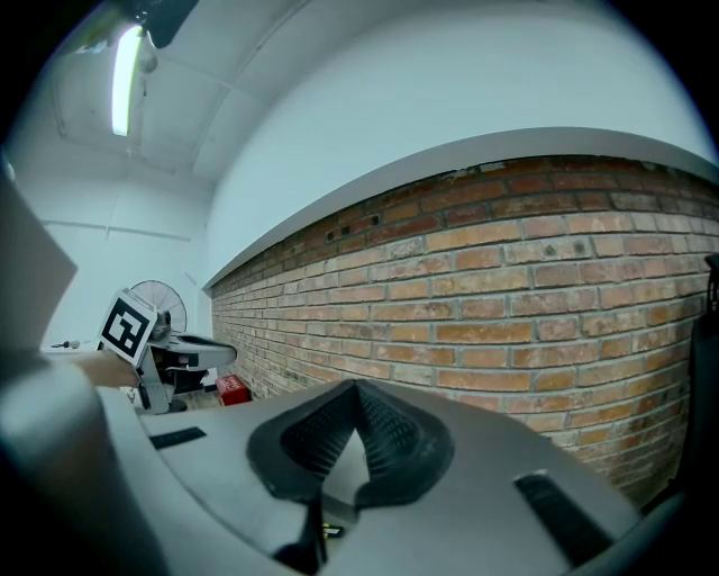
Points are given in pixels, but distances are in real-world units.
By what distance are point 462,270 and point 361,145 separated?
1.353 ft

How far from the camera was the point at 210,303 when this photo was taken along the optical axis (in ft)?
5.900

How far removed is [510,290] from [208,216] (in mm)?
3008

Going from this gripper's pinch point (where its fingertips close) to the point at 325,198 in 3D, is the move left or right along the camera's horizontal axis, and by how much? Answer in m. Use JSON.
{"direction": "left", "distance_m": 0.093}

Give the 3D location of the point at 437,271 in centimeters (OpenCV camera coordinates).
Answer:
(19.1, -4.3, 39.6)

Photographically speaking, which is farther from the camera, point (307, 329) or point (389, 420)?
point (307, 329)

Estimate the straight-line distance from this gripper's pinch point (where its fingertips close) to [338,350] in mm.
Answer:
479

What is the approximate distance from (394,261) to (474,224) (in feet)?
0.740

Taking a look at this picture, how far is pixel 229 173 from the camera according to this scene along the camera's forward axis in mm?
1307

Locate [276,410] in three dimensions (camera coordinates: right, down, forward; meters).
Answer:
(-0.038, 0.056, 0.064)

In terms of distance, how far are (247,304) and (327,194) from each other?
95.3 cm

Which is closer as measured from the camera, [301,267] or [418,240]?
[418,240]

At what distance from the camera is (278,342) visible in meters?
0.774

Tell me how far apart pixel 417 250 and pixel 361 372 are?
15.76 inches

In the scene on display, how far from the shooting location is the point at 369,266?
51.0 centimetres

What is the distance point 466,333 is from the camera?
1.144 ft

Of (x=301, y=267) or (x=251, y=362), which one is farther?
(x=251, y=362)

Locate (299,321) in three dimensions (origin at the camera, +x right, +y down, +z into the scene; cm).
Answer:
(-25.4, 13.4, 68.2)

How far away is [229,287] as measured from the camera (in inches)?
50.76

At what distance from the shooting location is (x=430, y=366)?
0.389m

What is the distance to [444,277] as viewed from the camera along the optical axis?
38.7cm

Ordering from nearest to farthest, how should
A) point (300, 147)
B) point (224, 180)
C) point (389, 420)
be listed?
point (389, 420)
point (300, 147)
point (224, 180)

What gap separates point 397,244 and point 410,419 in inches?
17.60

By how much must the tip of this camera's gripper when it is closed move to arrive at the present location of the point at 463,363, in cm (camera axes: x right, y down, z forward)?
(25.1, 12.3, 23.9)

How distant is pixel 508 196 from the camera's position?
29.8cm

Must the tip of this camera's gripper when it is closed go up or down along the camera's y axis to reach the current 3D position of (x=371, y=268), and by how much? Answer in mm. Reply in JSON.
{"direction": "up", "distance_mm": 116}

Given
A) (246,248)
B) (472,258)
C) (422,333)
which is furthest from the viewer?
(246,248)
